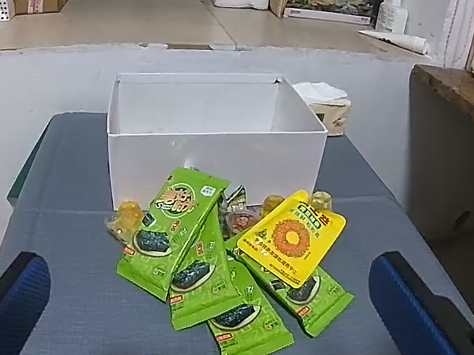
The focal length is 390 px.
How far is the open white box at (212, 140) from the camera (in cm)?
50.1
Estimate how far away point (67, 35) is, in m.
0.774
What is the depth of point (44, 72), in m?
0.721
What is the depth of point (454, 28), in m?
0.837
